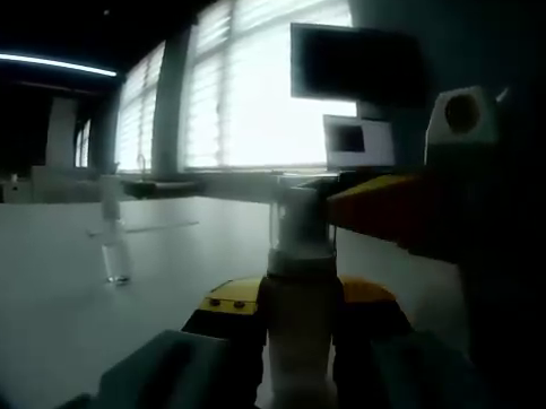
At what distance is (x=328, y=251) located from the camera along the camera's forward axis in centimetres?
9.5

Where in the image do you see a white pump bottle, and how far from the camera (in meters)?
[297,337], 0.096 meters

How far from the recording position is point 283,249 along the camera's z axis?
97 mm

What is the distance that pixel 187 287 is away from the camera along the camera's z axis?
24.6 cm

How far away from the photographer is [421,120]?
91.3 cm

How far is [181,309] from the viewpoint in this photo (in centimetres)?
19.9

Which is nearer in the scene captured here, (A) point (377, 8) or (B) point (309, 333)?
(B) point (309, 333)

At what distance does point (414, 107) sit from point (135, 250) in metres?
1.110

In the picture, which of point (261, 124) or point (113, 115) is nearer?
point (261, 124)

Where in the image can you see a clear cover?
[115, 246]

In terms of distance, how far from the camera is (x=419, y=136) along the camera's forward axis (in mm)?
929

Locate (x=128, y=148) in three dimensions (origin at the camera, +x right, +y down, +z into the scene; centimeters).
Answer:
(-224.2, -78.2, 313.9)

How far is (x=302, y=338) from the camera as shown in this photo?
9.6cm

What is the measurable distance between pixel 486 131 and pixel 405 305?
0.543ft

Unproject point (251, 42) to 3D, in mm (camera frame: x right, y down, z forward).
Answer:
(-197, -1298, 1619)

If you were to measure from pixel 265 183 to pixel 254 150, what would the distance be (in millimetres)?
258

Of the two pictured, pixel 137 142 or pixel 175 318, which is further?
pixel 137 142

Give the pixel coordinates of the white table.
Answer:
(23, 297)

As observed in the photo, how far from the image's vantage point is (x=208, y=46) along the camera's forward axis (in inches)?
77.10

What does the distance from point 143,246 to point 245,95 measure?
158.7cm

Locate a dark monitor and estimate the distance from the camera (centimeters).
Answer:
(356, 62), 83.1 centimeters
